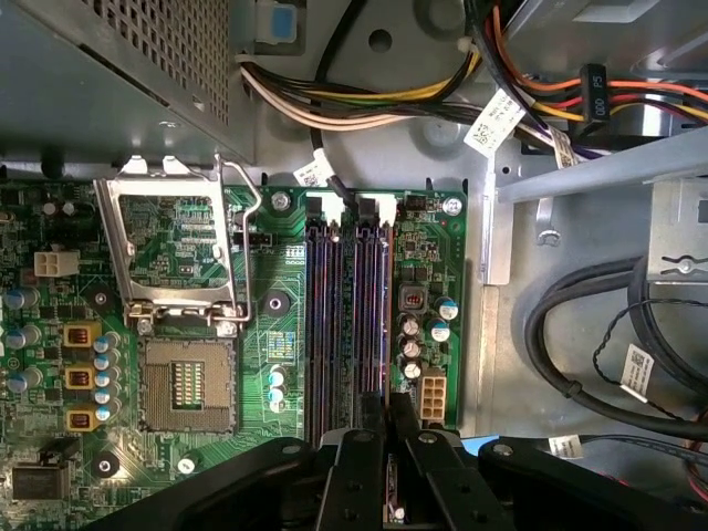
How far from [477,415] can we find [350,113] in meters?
0.149

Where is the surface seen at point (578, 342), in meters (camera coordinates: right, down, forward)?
(0.106, 0.034, 0.206)

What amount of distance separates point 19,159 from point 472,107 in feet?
0.630

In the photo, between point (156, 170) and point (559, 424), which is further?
point (559, 424)

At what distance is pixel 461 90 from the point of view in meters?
0.182

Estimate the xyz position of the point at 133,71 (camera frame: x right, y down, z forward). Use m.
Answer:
(-0.043, -0.038, 0.084)

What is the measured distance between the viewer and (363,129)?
0.190 metres

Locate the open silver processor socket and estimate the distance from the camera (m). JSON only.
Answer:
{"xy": [188, 382], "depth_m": 0.189}

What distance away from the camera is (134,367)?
0.619 feet

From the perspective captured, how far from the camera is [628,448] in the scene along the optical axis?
0.672 ft

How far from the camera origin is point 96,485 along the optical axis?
0.194 meters

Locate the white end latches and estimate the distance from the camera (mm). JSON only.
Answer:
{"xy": [332, 205], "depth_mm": 170}

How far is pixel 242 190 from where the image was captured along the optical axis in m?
0.182

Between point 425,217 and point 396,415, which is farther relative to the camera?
point 425,217

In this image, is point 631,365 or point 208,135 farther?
point 631,365

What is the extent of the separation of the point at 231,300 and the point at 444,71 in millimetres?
134

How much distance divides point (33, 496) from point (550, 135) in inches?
10.23

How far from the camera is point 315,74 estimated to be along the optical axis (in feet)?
0.607

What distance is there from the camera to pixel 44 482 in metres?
0.191
